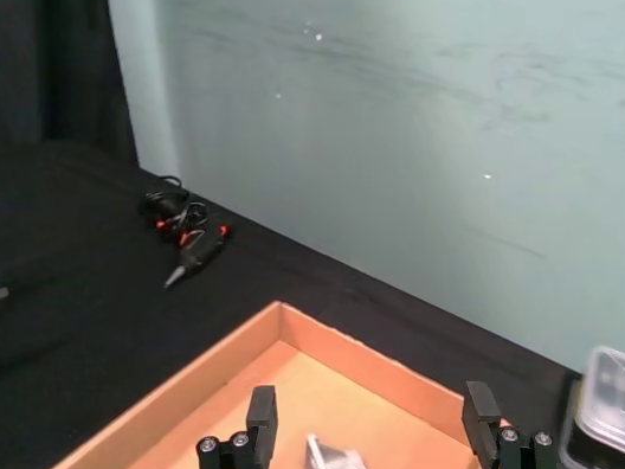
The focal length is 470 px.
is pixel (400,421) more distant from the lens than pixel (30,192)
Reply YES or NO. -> NO
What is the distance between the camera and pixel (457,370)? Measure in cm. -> 39.1
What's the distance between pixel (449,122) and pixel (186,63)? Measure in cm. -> 58.2
